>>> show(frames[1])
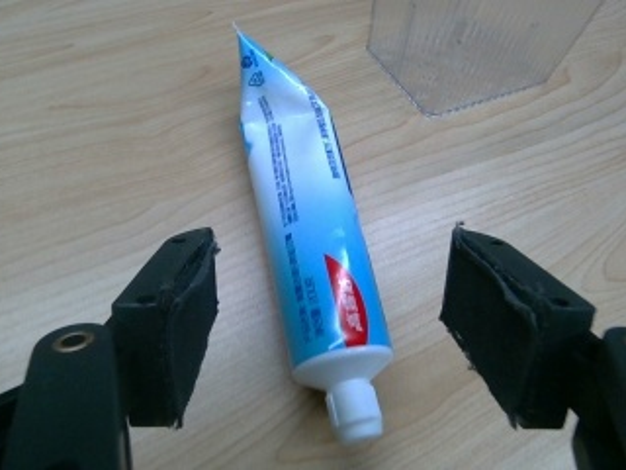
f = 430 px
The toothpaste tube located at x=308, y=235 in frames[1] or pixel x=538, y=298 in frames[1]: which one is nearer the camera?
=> pixel x=538, y=298 in frames[1]
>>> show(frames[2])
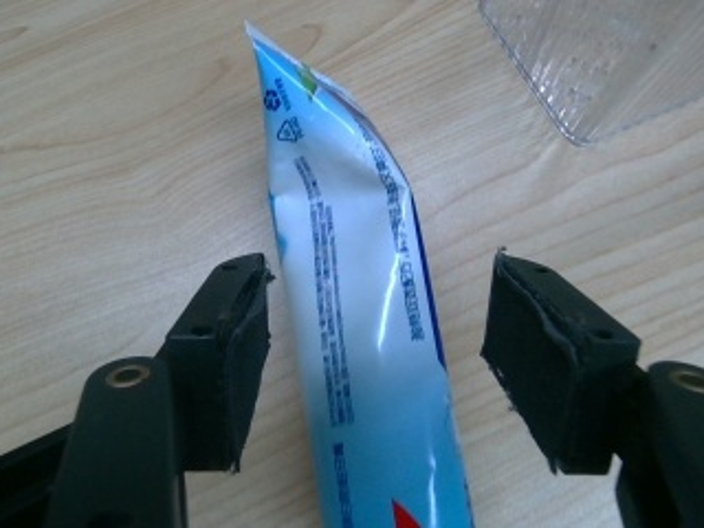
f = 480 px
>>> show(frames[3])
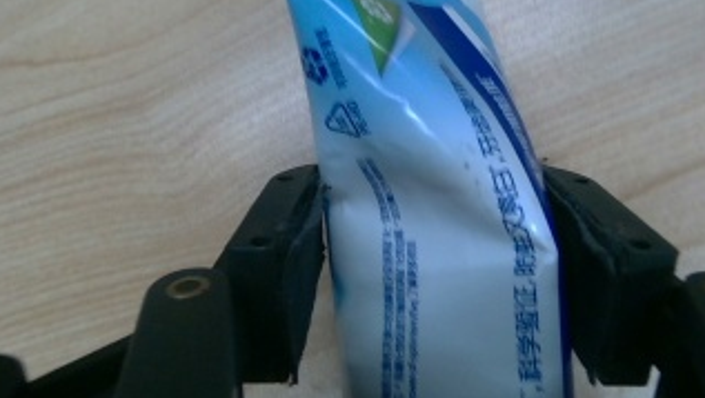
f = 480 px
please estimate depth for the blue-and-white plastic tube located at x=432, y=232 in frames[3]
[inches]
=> roughly 3.3in
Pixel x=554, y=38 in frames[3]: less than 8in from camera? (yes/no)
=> yes
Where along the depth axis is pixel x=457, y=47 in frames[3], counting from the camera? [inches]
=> roughly 2.9in
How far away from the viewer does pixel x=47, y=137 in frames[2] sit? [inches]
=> roughly 7.3in
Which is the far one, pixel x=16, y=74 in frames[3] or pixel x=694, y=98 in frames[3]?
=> pixel x=16, y=74 in frames[3]
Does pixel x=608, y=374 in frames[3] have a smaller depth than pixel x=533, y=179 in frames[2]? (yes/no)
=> yes
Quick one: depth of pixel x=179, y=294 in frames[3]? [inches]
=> roughly 2.8in
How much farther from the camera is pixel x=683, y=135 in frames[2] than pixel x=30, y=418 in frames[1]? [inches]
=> 5.3in
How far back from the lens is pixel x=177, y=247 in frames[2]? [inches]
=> roughly 6.7in
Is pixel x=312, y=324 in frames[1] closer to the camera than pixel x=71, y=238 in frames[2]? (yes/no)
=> yes
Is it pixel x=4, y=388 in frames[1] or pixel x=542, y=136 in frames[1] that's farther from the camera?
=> pixel x=542, y=136 in frames[1]
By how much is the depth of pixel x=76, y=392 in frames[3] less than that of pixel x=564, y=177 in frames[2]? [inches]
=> 4.4in
